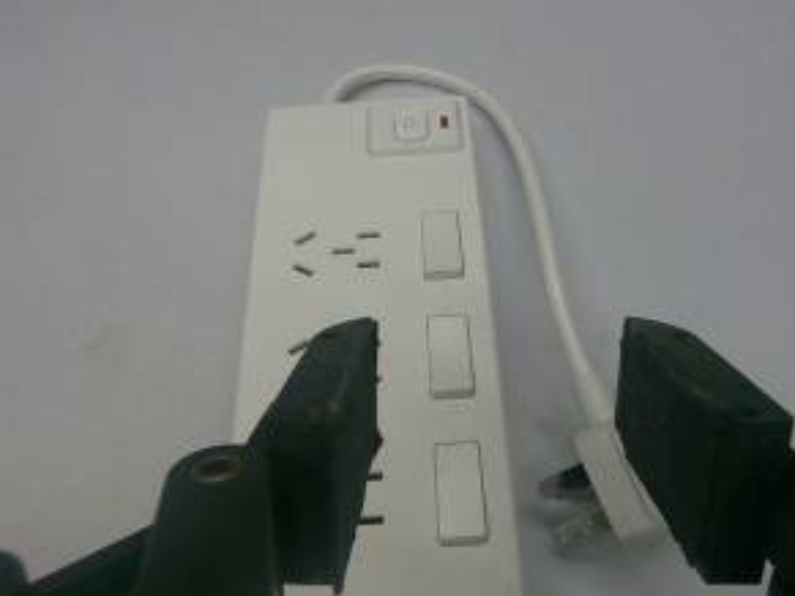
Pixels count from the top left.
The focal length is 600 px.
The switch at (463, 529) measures 1.3 cm across.
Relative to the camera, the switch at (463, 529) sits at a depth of 16.7 cm.
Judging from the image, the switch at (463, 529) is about 2.9 cm long.
